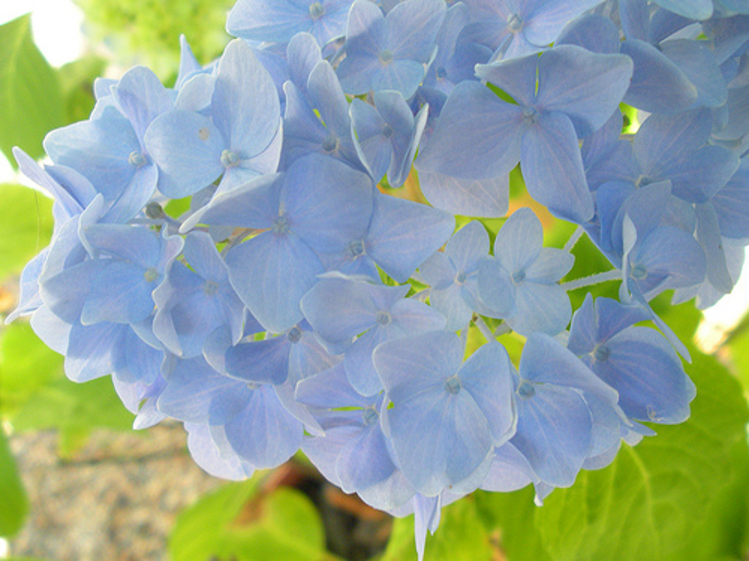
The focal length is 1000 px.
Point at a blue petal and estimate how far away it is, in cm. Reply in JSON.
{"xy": [244, 100], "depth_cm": 19.1}
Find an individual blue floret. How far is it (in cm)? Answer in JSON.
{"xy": [531, 124], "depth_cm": 19.6}
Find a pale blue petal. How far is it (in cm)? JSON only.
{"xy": [556, 168], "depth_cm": 19.4}
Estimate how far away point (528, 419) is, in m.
0.20
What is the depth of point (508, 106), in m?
0.20
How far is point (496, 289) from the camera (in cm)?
19.3
